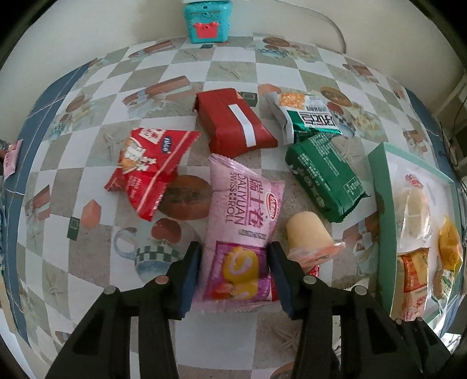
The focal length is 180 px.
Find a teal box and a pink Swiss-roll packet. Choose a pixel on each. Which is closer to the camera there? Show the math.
Teal box: at (378, 157), depth ≈ 14.5 cm
Pink Swiss-roll packet: at (245, 203), depth ≈ 11.3 cm
Comparison: 11.3 < 14.5
Answer: pink Swiss-roll packet
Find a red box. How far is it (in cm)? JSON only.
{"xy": [235, 131], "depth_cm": 13.8}
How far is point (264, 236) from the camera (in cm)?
10.8
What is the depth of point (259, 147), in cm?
15.6
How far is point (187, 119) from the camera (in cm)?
17.3
